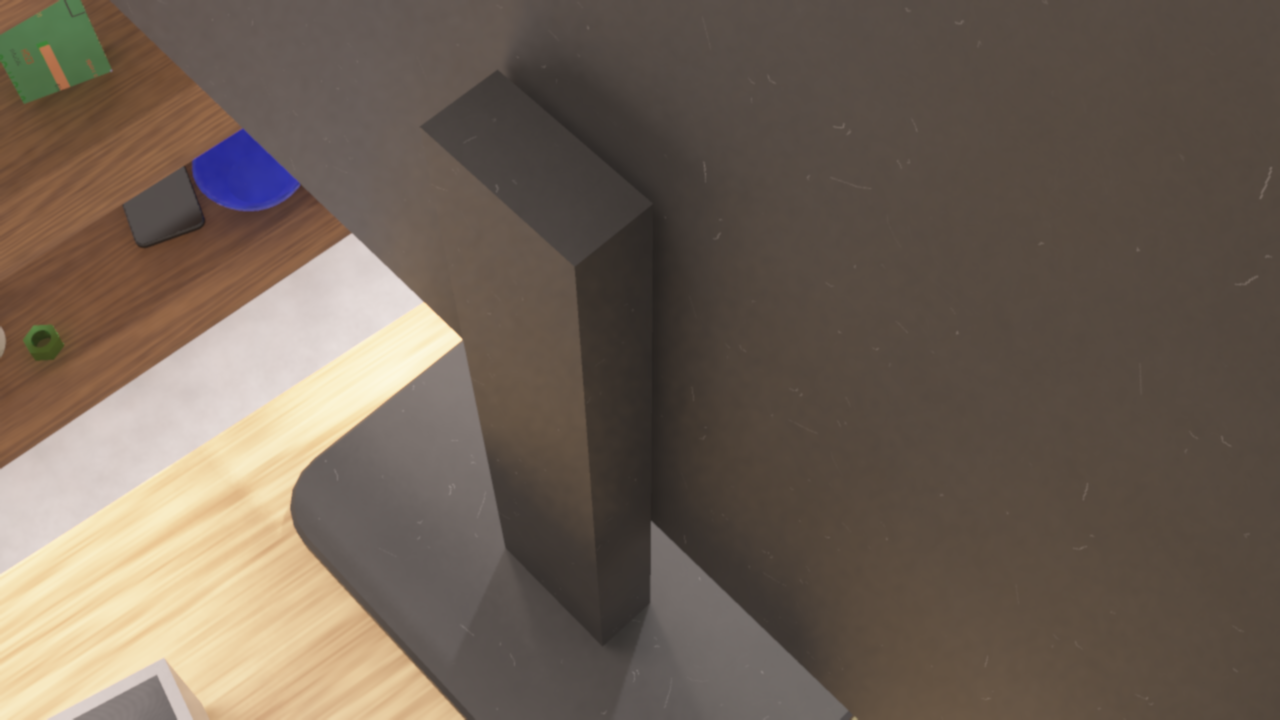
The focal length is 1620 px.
The picture puts point (273, 210) at a depth of 174.1 centimeters.
Along the camera's viewing axis, point (849, 673) is 49.6 centimeters out.
For point (355, 336) versus point (671, 680), the deeper object is point (355, 336).
When point (181, 77) and point (740, 611) are compared by distance to the camera, the closer is point (740, 611).
Point (176, 693) has a depth from the camera of 55.5 centimeters.
